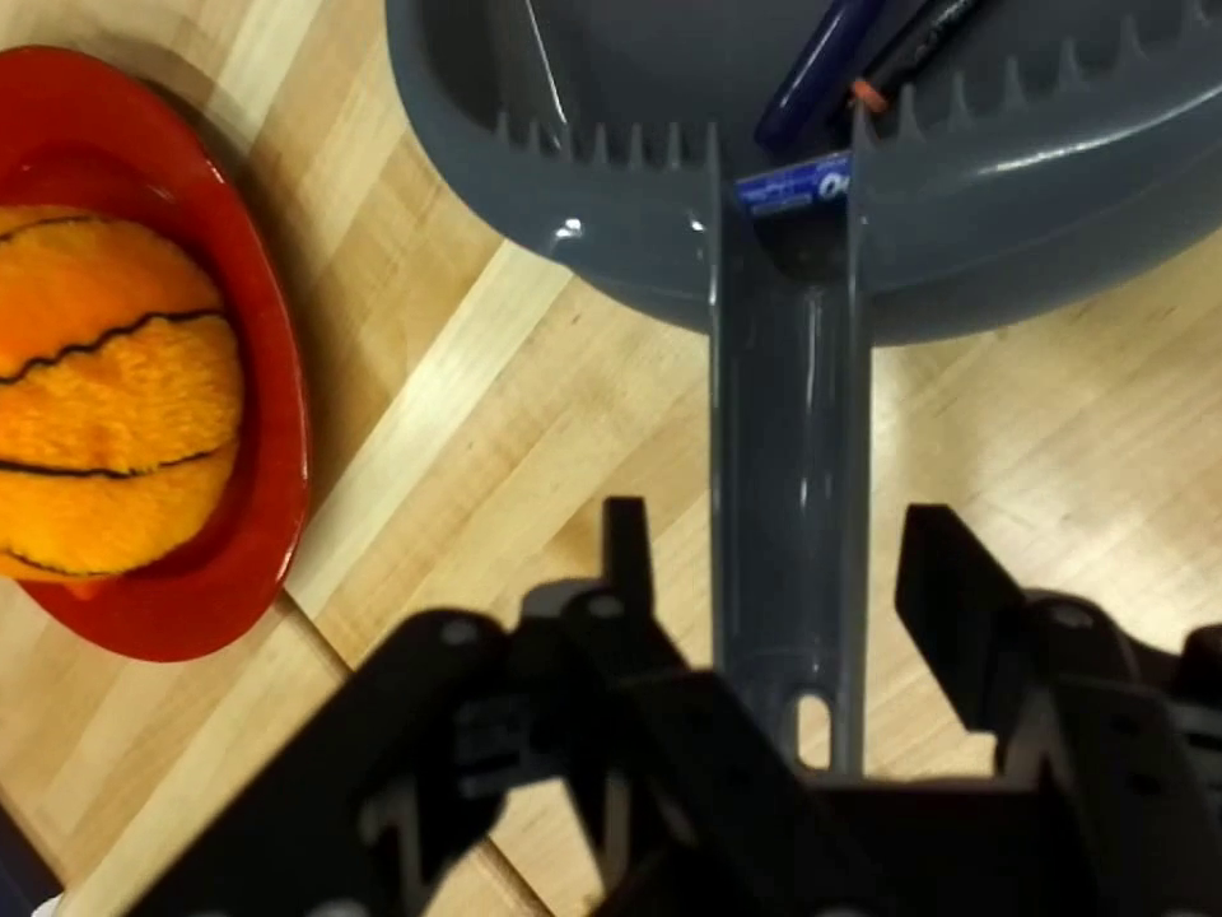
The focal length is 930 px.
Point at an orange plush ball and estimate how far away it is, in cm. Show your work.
Pixel: (31, 371)
Opposite edges: (31, 208), (31, 578)
Size in pixels = 578 − 208 = 370 px
Physical size ≈ 12.8 cm
Distance = focal length × physical size ÷ size in pixels = 930 × 12.8 ÷ 370 = 32.2 cm
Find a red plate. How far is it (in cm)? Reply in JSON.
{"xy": [54, 131], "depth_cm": 37.3}
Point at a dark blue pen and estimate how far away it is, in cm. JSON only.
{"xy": [817, 74], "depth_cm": 24.5}
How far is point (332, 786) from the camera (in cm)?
8.9
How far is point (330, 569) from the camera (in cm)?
38.4
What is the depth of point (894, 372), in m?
0.256
